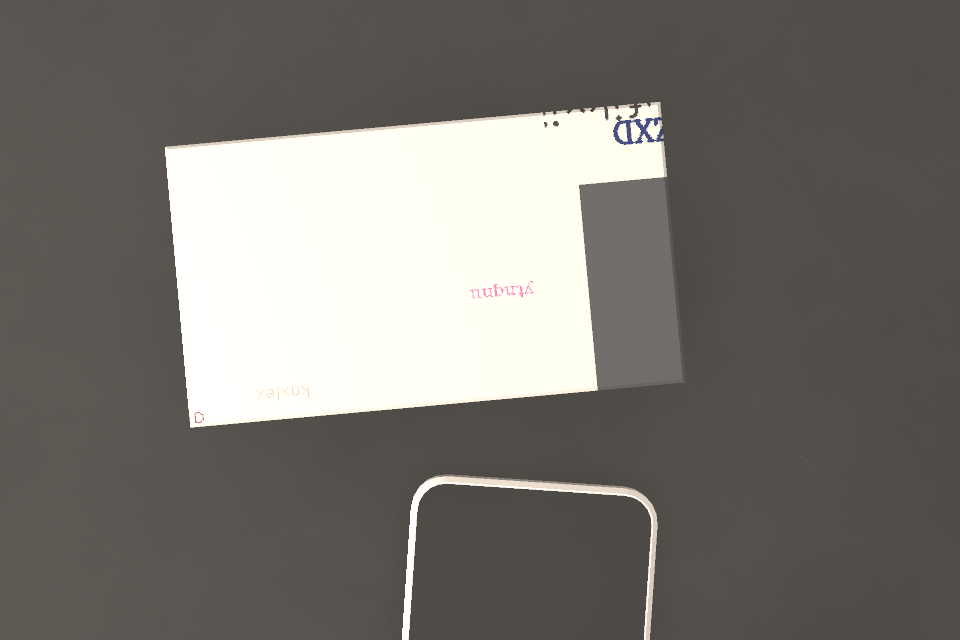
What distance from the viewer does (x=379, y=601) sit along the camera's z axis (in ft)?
1.317

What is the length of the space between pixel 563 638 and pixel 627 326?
0.381 feet

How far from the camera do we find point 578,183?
0.323m

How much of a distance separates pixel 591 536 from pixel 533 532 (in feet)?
0.056

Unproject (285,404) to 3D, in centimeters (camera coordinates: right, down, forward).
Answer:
(-4.7, 2.0, 32.3)

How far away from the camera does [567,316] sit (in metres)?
0.323

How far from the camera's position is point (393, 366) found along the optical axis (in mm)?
323

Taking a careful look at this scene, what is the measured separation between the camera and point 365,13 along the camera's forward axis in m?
0.402

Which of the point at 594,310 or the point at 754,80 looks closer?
the point at 594,310

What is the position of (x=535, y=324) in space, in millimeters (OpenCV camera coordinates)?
(13, 1, 323)

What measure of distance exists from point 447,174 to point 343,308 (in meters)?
0.041

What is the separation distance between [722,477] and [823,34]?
13.6cm

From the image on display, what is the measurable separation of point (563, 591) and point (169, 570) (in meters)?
0.117

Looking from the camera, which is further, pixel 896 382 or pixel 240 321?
pixel 896 382

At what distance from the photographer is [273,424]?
1.318 feet

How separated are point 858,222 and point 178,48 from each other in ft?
0.688

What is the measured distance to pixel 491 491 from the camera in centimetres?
39.3

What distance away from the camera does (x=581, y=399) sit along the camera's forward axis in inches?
15.82

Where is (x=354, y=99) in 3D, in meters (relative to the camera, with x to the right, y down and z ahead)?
(-0.038, -0.066, 0.402)

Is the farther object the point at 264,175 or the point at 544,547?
the point at 544,547

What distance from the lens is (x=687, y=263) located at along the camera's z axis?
40.2 cm
